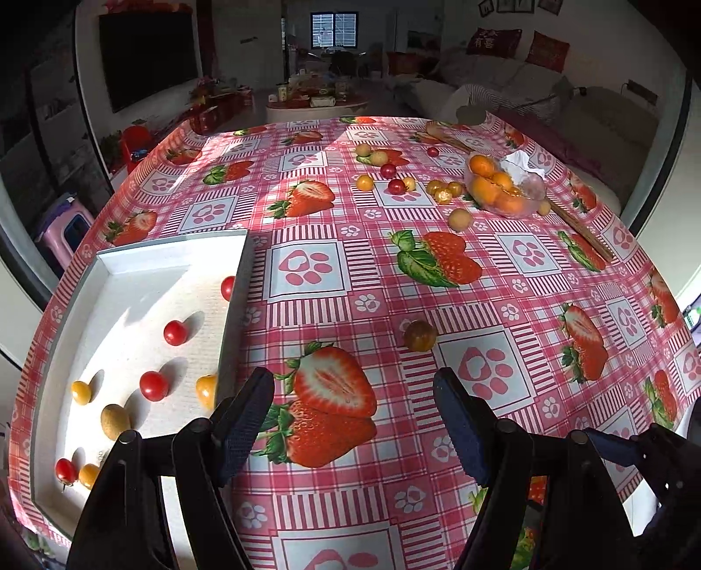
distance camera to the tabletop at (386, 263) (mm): 247
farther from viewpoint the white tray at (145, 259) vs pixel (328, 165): pixel (328, 165)
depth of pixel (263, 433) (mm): 152
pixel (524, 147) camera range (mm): 453
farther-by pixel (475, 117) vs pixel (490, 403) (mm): 894
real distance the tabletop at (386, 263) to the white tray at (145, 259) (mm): 254
